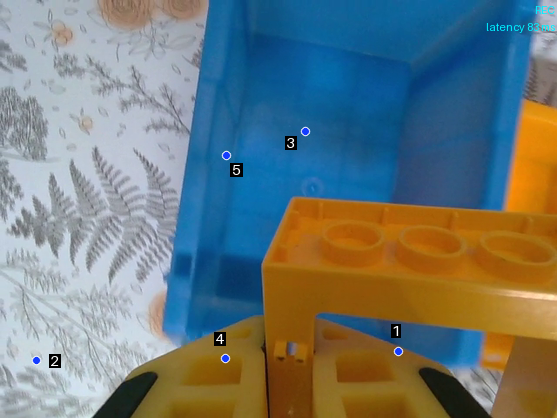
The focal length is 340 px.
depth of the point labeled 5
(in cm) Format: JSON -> {"result_cm": 22.1}
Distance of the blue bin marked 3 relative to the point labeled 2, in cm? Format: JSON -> {"result_cm": 26.8}
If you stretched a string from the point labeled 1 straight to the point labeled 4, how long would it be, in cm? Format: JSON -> {"result_cm": 3.6}
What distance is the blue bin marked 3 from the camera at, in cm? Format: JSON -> {"result_cm": 25.9}
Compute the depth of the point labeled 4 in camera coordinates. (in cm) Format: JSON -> {"result_cm": 7.0}
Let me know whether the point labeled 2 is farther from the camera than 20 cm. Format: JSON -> {"result": true}
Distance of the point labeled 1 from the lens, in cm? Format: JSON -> {"result_cm": 7.0}
